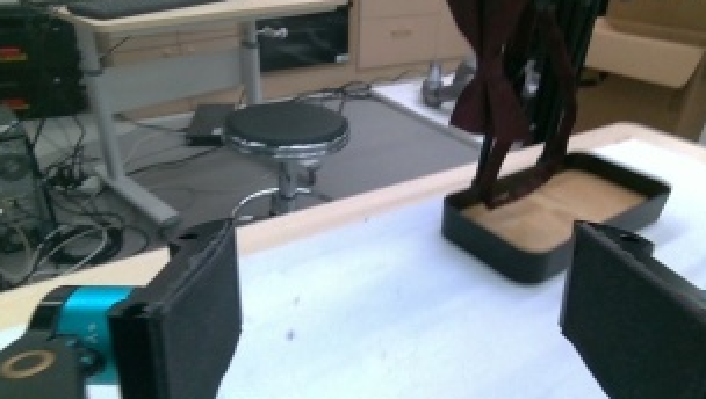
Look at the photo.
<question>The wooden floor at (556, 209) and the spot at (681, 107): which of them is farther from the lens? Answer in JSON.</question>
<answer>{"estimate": "spot at (681, 107)"}</answer>
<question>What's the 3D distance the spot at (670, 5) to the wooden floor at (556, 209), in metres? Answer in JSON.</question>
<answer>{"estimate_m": 2.030}</answer>
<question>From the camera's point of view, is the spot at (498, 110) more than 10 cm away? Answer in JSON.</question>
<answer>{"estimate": true}</answer>
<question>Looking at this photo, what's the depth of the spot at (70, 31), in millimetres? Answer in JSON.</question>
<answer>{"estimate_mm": 2238}</answer>
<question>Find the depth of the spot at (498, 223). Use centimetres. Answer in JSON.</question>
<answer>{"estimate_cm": 40.9}</answer>
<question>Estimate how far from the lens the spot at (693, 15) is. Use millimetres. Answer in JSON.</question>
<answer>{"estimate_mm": 1928}</answer>
